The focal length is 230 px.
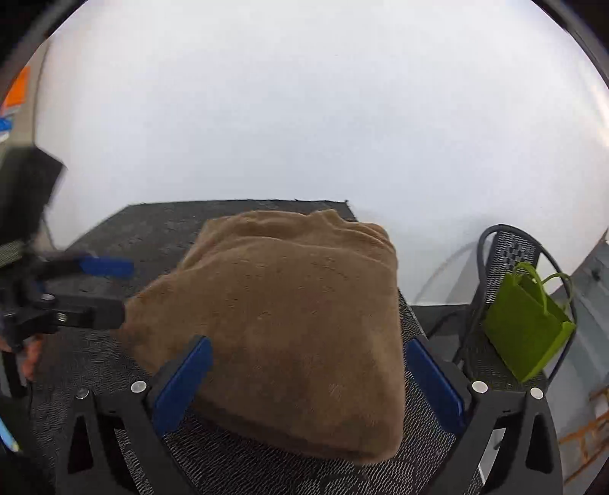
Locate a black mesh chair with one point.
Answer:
[510,248]

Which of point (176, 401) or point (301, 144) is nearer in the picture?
point (176, 401)

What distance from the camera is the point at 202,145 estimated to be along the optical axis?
581mm

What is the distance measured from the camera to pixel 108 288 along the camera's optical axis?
287 millimetres

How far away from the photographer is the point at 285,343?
0.526 feet

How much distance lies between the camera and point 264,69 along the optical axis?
1.589ft

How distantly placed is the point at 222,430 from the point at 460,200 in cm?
95.1

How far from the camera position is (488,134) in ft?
1.934

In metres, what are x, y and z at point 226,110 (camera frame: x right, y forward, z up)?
(-0.227, 0.538, 0.427)

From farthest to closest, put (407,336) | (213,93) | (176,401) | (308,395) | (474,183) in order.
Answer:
1. (474,183)
2. (213,93)
3. (407,336)
4. (308,395)
5. (176,401)

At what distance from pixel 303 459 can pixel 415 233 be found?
0.805 metres

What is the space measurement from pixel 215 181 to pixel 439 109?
2.503ft

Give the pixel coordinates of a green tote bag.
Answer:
(525, 328)

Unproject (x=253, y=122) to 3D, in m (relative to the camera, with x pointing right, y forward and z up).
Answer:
(-0.150, 0.568, 0.391)

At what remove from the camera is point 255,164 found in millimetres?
632

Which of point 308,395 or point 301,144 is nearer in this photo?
point 308,395

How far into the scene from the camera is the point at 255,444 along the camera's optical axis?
14.9 cm

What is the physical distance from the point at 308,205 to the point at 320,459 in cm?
59.6

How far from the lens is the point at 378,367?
0.483 feet
